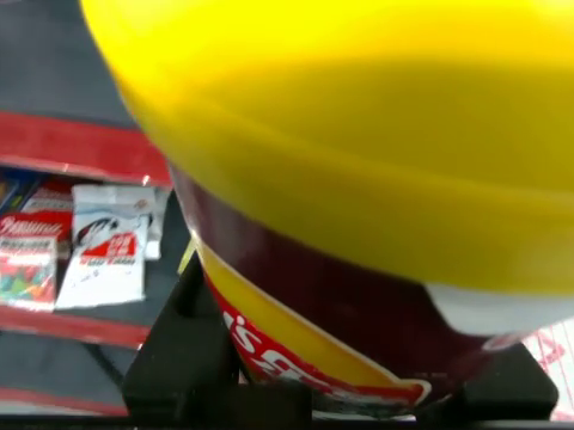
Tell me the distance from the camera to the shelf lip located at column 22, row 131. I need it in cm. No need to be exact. approximately 30 cm
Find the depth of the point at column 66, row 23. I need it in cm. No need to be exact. approximately 38 cm
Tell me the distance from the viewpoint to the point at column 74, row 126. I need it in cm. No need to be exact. approximately 29 cm
